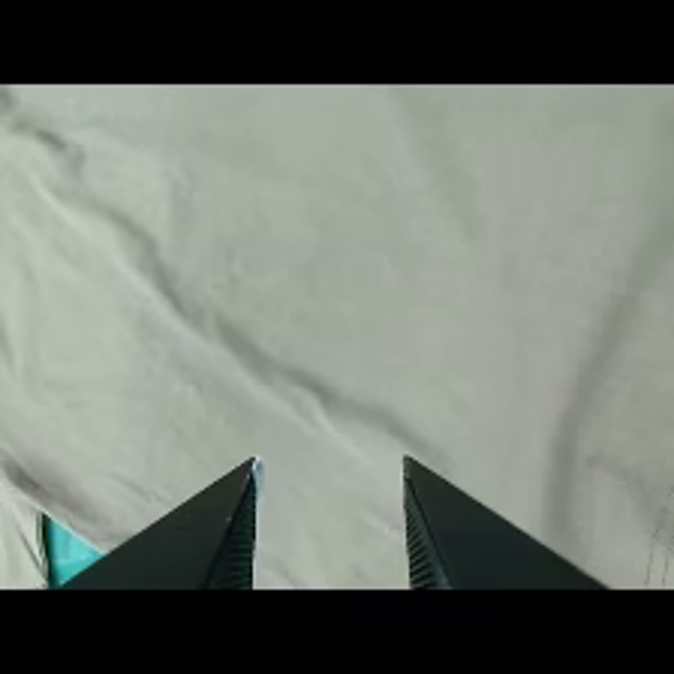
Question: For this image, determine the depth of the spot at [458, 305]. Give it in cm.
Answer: 32.3 centimetres

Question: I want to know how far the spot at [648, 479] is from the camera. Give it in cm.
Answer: 29.1 centimetres

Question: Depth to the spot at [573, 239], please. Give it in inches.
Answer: 11.6 inches

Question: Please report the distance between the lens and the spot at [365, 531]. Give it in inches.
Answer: 14.2 inches

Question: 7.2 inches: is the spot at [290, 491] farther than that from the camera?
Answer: Yes

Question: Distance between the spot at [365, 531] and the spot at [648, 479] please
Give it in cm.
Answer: 13.7 centimetres

